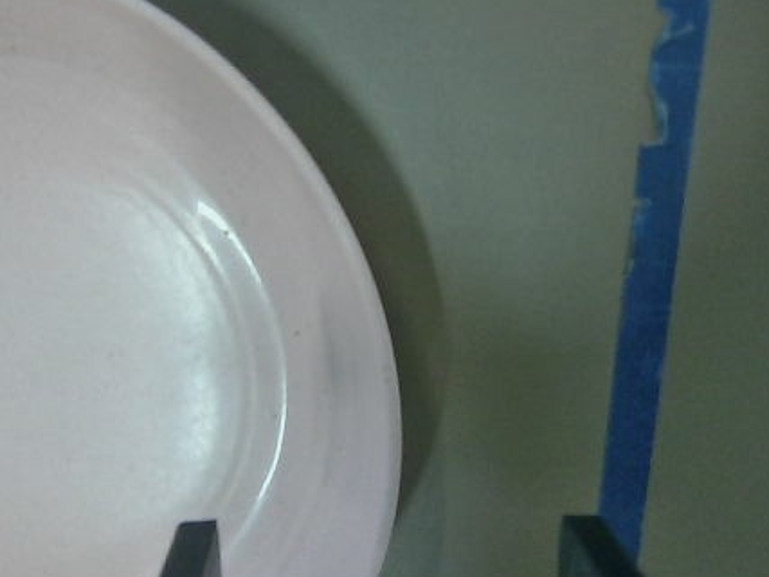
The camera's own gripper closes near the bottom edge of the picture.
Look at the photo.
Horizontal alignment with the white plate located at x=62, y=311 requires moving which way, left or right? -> Left
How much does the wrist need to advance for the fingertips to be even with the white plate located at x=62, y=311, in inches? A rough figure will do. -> 2 inches
